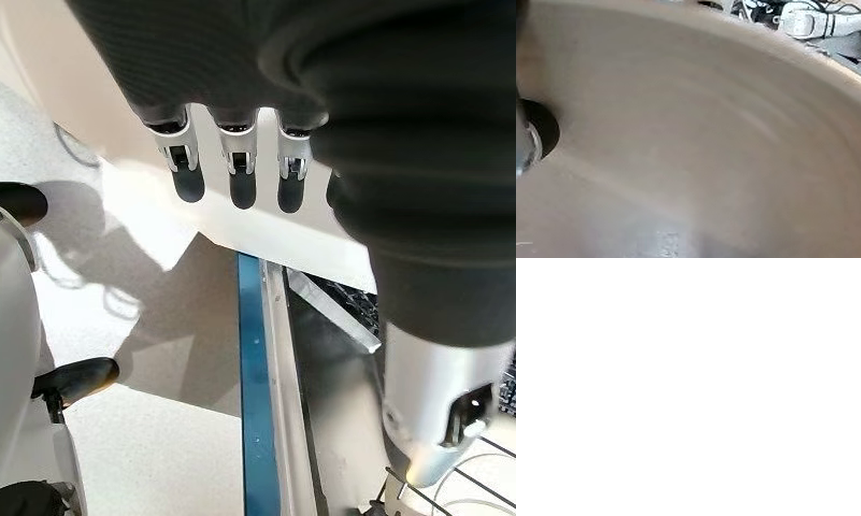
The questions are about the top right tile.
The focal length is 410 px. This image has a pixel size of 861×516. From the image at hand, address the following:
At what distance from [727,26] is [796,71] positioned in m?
0.02

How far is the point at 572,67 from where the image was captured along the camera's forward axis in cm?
9.7

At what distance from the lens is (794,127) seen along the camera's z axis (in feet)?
0.37

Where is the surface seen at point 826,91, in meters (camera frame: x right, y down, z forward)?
(0.028, -0.008, 0.099)

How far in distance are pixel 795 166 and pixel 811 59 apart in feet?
0.14

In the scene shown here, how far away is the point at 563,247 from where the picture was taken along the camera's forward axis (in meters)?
0.16

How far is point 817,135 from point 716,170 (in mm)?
32

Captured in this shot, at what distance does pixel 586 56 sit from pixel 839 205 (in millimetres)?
85

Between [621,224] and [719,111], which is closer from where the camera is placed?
[719,111]

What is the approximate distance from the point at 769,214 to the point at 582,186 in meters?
0.06

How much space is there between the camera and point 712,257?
6.46 inches

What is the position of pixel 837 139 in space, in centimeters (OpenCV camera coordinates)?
(3.4, 0.3, 11.3)

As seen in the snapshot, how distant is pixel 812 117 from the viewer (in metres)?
0.11

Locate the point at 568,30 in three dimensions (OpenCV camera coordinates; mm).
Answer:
(-25, -21, 86)

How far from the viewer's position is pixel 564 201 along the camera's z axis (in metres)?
0.15

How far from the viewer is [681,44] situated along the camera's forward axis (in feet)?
0.30

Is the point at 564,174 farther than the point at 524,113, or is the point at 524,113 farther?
the point at 564,174

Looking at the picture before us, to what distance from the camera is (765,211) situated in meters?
0.14

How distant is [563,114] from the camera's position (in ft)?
0.37
